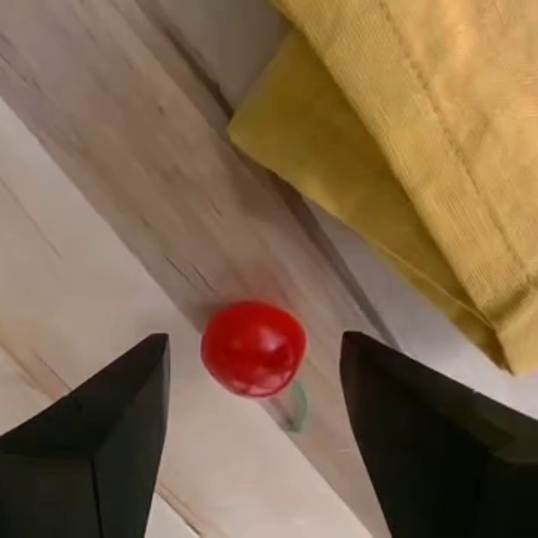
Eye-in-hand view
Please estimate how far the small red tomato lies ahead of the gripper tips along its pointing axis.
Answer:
0.7 centimeters
